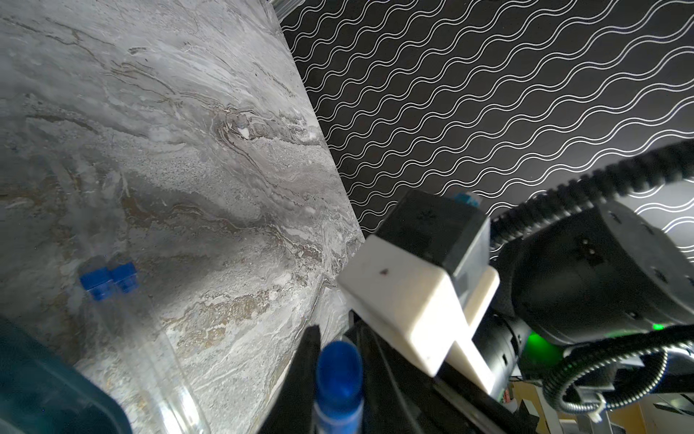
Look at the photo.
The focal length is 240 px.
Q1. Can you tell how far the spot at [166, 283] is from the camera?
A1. 22.5 cm.

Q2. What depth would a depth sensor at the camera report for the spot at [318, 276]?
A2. 43.6 cm.

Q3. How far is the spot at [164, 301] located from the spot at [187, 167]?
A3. 13.6 cm.

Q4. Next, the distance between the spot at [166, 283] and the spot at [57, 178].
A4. 10.9 cm.

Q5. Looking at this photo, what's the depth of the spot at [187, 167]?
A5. 27.7 cm.

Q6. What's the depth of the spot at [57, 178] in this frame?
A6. 18.2 cm.

